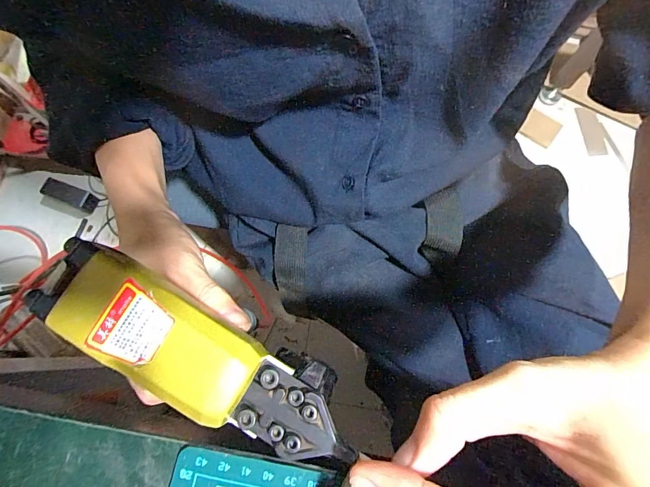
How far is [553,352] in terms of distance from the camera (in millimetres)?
298

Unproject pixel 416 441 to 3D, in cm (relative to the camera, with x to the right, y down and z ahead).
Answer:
(3.4, 7.5, 13.8)

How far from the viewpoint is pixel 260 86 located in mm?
230

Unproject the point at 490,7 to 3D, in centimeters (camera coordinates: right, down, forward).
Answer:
(8.9, -12.8, 19.9)

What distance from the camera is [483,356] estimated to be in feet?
1.080

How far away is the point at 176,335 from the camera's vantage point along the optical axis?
0.151m

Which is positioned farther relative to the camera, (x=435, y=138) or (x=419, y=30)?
(x=435, y=138)

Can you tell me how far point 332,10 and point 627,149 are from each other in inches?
49.67

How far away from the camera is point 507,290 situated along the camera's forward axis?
1.085 ft

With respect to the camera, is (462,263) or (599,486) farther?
(462,263)

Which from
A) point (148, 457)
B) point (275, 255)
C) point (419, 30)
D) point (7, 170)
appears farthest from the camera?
point (7, 170)

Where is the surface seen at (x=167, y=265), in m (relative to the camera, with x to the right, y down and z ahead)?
(-0.091, 0.012, 0.212)

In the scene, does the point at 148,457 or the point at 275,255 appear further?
the point at 275,255

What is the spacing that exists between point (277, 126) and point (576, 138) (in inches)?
43.97

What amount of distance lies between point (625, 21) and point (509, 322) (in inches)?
8.98

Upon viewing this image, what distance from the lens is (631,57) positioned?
0.218 m

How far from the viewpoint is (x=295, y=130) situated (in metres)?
0.303

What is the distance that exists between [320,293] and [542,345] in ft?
0.646

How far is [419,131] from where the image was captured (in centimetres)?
27.7

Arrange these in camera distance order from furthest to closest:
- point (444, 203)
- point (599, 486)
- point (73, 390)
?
point (73, 390)
point (444, 203)
point (599, 486)

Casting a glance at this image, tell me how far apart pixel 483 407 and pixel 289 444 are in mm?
78

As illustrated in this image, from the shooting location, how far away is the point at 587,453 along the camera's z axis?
0.118 meters
